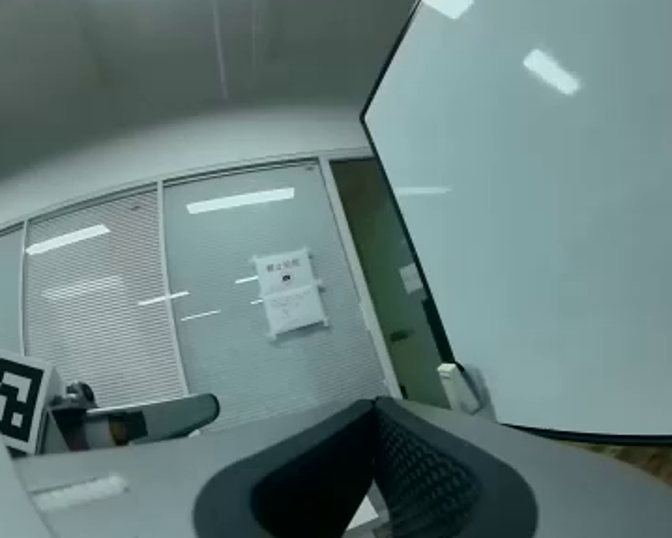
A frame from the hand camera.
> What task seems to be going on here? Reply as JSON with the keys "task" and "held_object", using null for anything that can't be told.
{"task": null, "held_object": null}
> Tell me if pixel <603, 332> is farther away than pixel <291, 229>. Yes or no?
No
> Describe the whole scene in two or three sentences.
The view is tilted and shows an office-like room with glass partition panels, blinds behind them, and a paper notice taped to the glass. A large pale board with a dark frame fills the right side, and dark gripper fingers stick up at the bottom. At the left edge there is a black-and-white square marker next to some dark equipment.
> Is the distance from the camera to pixel <214, 330> greater than the distance to the point at <463, 387>? Yes or no?
Yes
> Along the viewing direction, how far away is pixel <161, 98>?
1.96 m
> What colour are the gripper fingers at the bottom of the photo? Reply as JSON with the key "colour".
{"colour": "black"}
